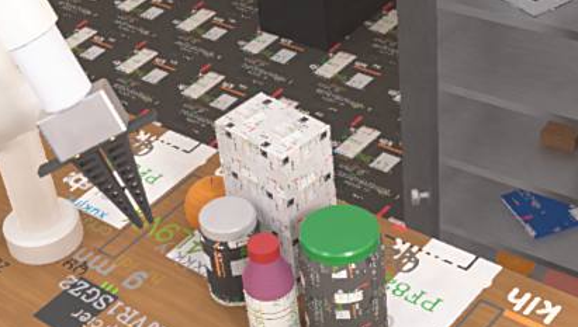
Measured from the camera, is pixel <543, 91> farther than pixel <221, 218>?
Yes
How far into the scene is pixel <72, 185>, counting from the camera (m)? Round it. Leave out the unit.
1.3
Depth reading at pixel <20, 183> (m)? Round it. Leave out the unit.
1.2
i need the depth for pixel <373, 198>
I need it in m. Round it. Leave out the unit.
2.7
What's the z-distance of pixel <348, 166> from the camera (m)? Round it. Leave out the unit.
2.8
